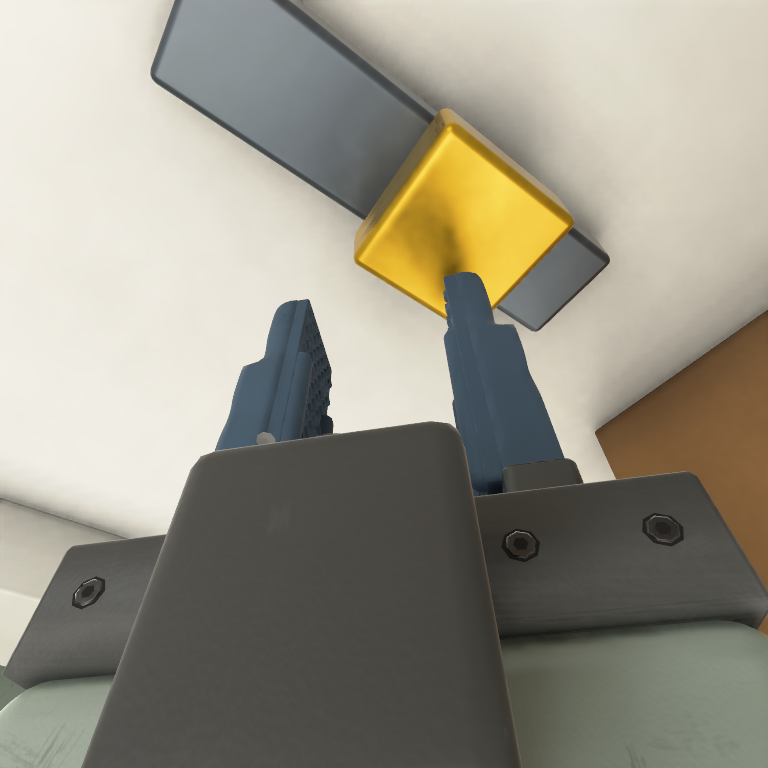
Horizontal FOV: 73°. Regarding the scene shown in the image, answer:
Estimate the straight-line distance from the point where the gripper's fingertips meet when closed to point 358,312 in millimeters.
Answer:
66

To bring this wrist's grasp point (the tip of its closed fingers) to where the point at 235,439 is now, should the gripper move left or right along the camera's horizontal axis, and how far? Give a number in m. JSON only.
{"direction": "left", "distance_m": 0.031}

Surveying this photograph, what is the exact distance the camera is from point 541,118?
0.568 ft

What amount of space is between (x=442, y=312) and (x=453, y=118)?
0.190 ft

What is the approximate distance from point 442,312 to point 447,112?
59 millimetres

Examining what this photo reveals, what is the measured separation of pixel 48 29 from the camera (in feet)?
0.511

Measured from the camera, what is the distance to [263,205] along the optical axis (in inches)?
7.50

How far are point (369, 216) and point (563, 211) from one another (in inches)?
2.35

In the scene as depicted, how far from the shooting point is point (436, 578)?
0.042 metres

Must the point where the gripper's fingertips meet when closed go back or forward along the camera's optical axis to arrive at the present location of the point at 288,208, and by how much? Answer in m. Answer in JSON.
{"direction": "forward", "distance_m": 0.034}

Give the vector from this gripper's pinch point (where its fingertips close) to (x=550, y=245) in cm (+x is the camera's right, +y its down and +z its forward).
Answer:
(5.1, -2.5, 0.0)

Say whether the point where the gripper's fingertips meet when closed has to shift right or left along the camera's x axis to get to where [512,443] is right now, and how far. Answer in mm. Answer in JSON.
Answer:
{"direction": "right", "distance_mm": 23}

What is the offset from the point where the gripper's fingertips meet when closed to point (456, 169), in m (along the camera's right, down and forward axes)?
(0.020, -0.042, -0.015)

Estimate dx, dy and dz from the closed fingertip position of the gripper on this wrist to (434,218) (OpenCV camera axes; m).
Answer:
(0.015, -0.031, -0.006)

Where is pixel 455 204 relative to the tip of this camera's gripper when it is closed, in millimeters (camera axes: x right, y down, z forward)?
(21, -34, -8)

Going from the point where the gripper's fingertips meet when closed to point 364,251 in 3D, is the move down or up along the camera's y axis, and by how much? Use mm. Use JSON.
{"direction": "up", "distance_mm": 23}

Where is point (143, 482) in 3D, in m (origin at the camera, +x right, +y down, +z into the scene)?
(-0.136, 0.056, 0.290)

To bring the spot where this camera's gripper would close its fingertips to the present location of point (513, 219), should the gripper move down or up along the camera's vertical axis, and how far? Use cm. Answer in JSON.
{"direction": "up", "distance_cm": 3.1}

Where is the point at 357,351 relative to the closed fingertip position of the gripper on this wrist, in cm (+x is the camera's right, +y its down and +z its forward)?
(-1.2, 0.3, 7.6)

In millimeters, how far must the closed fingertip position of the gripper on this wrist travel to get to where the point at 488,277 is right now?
38
